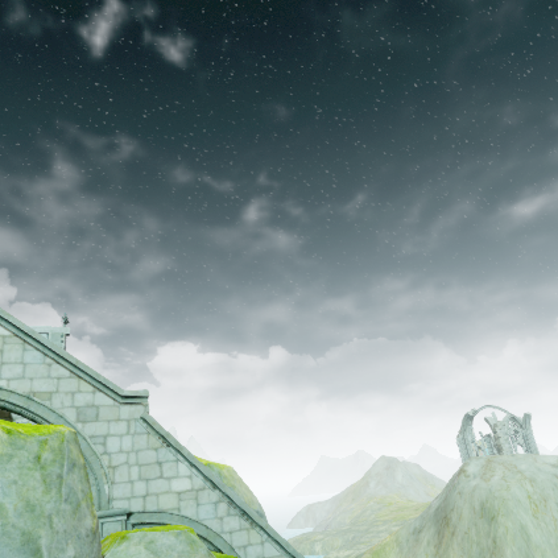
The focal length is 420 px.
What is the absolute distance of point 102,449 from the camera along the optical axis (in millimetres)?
9927

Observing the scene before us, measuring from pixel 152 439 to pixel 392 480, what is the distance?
77569 millimetres

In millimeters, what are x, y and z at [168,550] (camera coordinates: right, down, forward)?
(-2199, 5412, 7652)

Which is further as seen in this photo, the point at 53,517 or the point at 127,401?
the point at 127,401

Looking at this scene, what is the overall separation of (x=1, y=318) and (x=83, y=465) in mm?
6735

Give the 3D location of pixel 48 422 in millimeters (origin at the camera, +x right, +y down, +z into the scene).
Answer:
(-5687, 3579, 9795)

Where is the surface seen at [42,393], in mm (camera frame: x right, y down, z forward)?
(-5893, 2908, 10012)

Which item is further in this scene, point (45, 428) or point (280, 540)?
point (280, 540)

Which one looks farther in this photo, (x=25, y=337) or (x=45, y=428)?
(x=25, y=337)

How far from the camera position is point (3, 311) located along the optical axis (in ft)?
34.3

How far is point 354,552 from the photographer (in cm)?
3979

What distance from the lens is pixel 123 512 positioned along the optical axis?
932 cm

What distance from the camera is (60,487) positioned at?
15.5 ft

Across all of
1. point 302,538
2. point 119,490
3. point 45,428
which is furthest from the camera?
point 302,538

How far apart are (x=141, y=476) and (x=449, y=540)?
95.0ft

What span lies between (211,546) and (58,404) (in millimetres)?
5299

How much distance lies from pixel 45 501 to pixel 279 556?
317 inches

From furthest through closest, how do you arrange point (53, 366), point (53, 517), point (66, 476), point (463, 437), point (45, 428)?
point (463, 437) → point (53, 366) → point (45, 428) → point (66, 476) → point (53, 517)

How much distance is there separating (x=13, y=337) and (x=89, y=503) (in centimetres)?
692

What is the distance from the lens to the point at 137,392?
10817mm

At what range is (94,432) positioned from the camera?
32.9 feet

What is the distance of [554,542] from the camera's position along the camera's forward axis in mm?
25352

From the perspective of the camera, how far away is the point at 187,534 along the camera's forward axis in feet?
26.5
